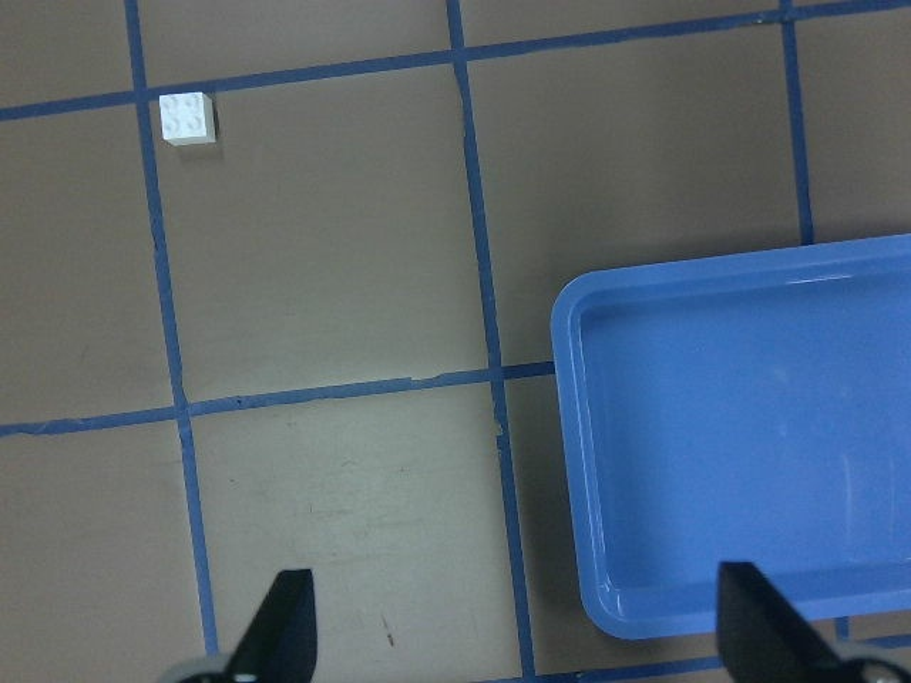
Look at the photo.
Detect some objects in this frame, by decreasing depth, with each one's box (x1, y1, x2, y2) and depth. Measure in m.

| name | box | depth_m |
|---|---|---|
| blue plastic tray | [552, 236, 911, 639] | 0.495 |
| white cube | [159, 92, 216, 147] | 0.478 |

